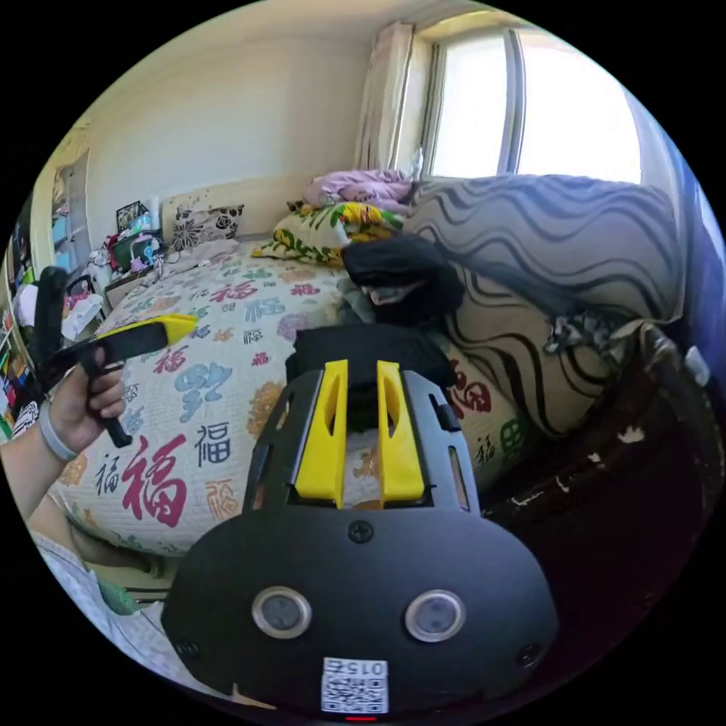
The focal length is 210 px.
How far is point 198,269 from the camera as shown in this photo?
0.945 metres

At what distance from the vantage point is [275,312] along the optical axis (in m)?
0.599

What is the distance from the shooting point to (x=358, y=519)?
4.7 centimetres

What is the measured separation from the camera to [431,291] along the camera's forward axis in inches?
19.42

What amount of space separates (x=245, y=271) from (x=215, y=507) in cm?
100.5

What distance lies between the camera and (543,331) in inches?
13.17

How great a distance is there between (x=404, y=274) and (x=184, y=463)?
56.6 cm

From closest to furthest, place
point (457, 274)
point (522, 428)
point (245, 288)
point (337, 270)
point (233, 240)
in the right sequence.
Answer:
point (522, 428) < point (457, 274) < point (245, 288) < point (337, 270) < point (233, 240)

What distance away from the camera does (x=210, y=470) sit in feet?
0.842

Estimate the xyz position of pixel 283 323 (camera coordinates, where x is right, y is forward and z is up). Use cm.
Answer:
(-22.5, 56.0, 12.7)

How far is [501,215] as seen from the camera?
1.201 feet

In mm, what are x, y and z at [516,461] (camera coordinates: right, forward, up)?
(365, 407, -223)

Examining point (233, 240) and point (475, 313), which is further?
point (233, 240)

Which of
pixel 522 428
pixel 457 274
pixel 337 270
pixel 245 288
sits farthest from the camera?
pixel 337 270

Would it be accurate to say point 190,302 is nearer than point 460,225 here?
No

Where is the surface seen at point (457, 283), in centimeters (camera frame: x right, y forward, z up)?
(23.9, 49.9, 22.0)

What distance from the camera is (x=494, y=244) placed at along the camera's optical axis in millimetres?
406

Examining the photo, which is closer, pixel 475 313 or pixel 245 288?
pixel 475 313

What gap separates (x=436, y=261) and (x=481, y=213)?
0.671 ft

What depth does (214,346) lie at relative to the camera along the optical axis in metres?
0.459

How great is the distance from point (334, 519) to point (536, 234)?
55.1cm

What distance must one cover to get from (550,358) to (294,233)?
1206mm

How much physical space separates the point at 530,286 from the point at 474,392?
0.859 feet
